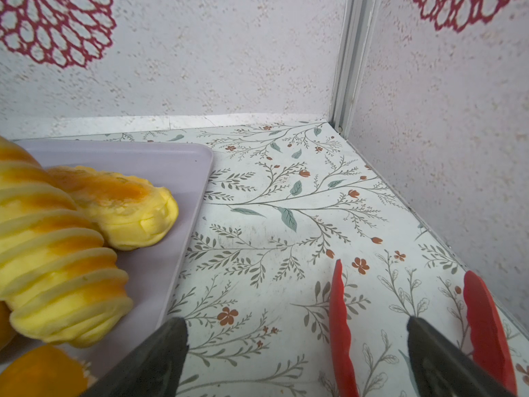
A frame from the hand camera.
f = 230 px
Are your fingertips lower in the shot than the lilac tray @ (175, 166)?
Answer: yes
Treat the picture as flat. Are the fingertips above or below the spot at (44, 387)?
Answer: above
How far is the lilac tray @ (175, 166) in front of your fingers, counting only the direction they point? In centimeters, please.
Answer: about 23.8 centimeters
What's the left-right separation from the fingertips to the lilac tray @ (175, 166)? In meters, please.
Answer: left by 0.163 meters
